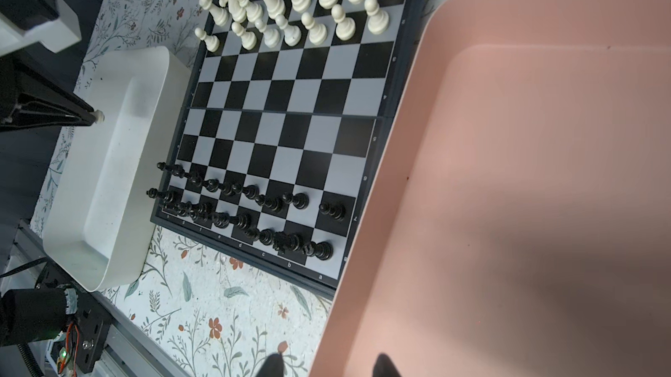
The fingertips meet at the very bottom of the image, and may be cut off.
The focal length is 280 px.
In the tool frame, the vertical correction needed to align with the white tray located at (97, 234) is 12 cm down.
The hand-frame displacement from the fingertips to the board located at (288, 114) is 3 cm to the left, 5 cm up and 19 cm forward.
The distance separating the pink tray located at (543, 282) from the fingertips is 14 cm.
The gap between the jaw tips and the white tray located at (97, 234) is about 45 cm.
